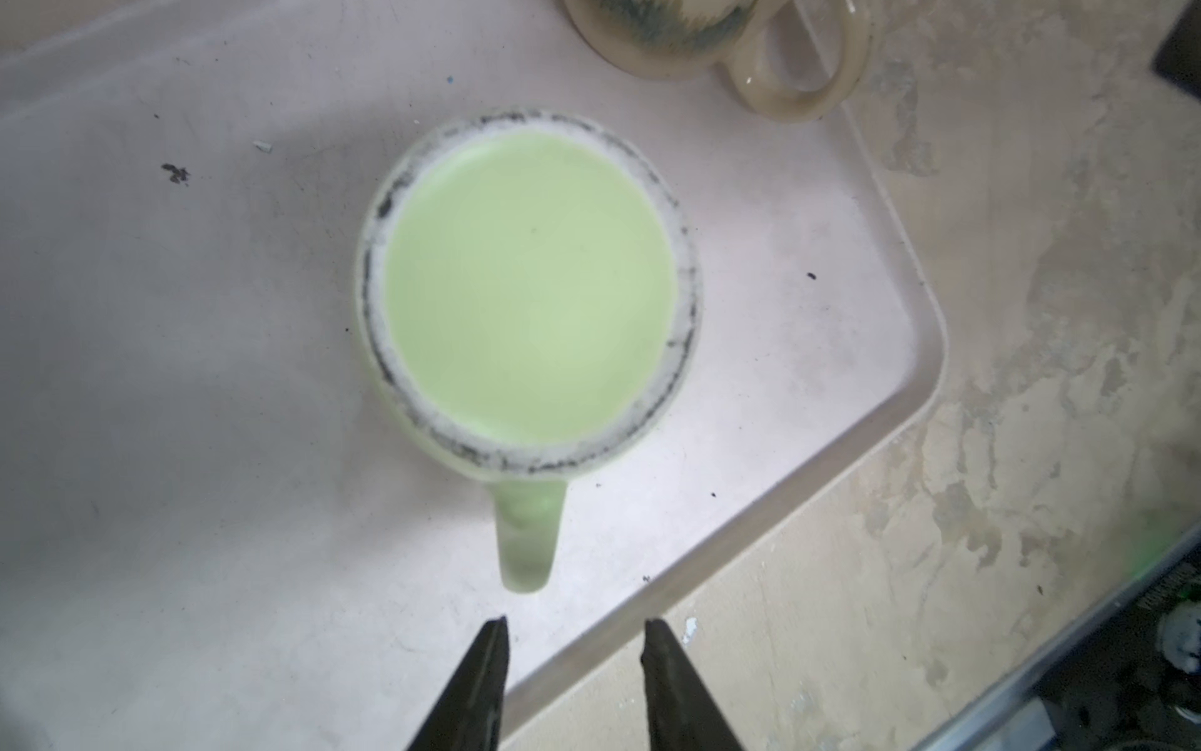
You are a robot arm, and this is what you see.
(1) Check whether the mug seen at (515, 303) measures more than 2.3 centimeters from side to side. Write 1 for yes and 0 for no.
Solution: 1
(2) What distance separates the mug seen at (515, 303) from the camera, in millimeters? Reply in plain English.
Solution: The distance from the camera to the mug seen at (515, 303) is 69 millimeters.
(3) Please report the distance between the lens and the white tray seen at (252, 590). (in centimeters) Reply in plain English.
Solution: The camera is separated from the white tray seen at (252, 590) by 15.1 centimeters.
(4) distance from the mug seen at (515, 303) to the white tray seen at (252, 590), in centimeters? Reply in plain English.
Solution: The 3D distance between the mug seen at (515, 303) and the white tray seen at (252, 590) comes to 15.9 centimeters.
